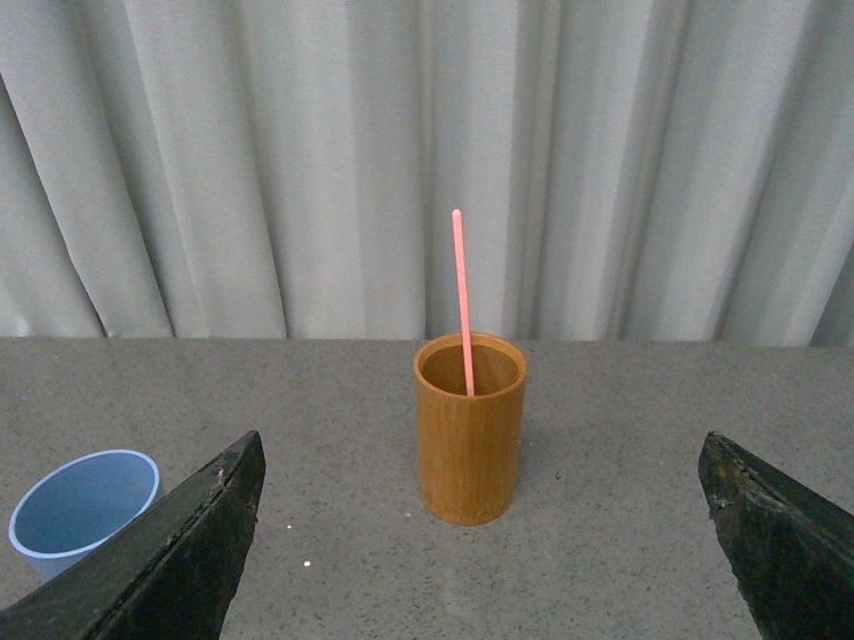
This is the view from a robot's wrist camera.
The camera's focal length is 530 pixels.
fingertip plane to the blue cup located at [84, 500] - 16.3 cm
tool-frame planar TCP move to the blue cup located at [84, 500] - 23.2 cm to the left, 20.0 cm down
